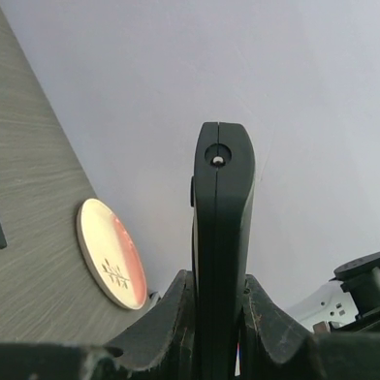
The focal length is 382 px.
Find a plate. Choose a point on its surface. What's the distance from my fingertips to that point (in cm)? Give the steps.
Where the fingertips would meet: pixel (218, 279), depth ≈ 14.9 cm
Plate: pixel (112, 253), depth ≈ 67.0 cm
Ahead = object depth - fingertip depth = 67.0 - 14.9 = 52.1 cm
Right of the fingertips ≈ -19.7 cm
Down from the fingertips ≈ 1.8 cm
Distance = √(ahead² + right² + down²) = √(52.1² + (-19.7)² + 1.8²) = 55.7 cm
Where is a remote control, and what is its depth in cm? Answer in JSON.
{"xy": [222, 192], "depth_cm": 7.7}
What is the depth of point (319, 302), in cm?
51.7
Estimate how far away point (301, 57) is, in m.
0.729
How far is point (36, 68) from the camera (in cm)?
71.6
